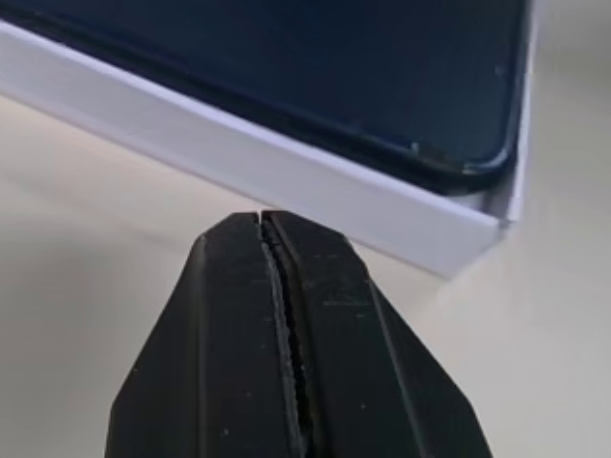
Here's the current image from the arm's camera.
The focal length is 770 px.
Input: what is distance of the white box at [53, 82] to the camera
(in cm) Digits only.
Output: 13.6
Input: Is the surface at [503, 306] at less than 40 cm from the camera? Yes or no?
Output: yes
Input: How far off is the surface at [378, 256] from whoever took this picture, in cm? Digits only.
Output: 15.4
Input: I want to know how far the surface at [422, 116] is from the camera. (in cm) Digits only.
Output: 14.9
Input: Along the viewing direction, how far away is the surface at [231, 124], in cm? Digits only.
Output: 13.5
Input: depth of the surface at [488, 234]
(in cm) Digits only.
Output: 14.4
